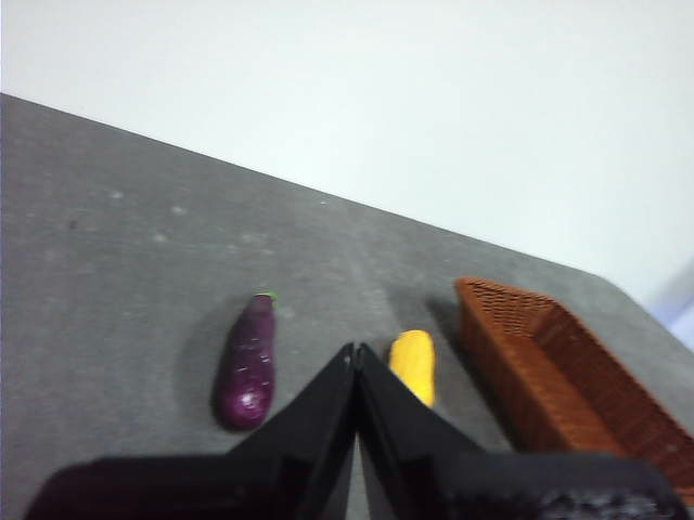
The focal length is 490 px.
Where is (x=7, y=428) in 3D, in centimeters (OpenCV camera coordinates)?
(-19.4, 9.4, 27.5)

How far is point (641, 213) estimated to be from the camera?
3.337ft

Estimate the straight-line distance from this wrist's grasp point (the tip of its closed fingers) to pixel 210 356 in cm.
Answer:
28.6

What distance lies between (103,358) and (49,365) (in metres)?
0.033

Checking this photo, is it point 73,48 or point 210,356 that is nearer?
point 210,356

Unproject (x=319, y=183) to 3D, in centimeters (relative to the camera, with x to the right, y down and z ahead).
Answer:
(-5.8, -12.5, 79.3)

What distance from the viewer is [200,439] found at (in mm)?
323

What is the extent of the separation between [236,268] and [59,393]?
0.751 ft

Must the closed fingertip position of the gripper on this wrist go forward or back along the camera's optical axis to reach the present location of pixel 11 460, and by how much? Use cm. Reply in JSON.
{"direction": "forward", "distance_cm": 12.8}

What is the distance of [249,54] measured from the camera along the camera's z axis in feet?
2.173

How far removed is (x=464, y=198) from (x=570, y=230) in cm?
26.6

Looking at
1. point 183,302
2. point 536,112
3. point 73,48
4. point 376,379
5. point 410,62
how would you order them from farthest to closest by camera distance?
1. point 536,112
2. point 410,62
3. point 73,48
4. point 183,302
5. point 376,379

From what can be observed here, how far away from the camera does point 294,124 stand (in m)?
0.729

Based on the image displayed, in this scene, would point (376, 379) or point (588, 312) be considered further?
point (588, 312)

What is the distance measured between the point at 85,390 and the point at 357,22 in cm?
57.0

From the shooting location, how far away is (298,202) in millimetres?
731

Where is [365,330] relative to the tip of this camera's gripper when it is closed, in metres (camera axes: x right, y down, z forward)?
(0.011, 0.047, 0.384)

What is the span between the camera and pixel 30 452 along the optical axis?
269 millimetres

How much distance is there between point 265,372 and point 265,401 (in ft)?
0.070

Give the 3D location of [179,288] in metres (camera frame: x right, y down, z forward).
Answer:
(-0.158, 0.025, 0.445)

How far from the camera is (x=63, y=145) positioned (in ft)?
1.887

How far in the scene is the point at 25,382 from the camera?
30.3 cm

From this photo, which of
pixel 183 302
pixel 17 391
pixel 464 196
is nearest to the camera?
pixel 17 391

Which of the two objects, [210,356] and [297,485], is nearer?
[297,485]

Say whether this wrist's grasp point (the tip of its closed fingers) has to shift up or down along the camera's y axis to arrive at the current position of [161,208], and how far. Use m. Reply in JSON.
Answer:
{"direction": "up", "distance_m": 0.085}

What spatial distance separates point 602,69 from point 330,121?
1.505ft

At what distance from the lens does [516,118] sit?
0.820 meters
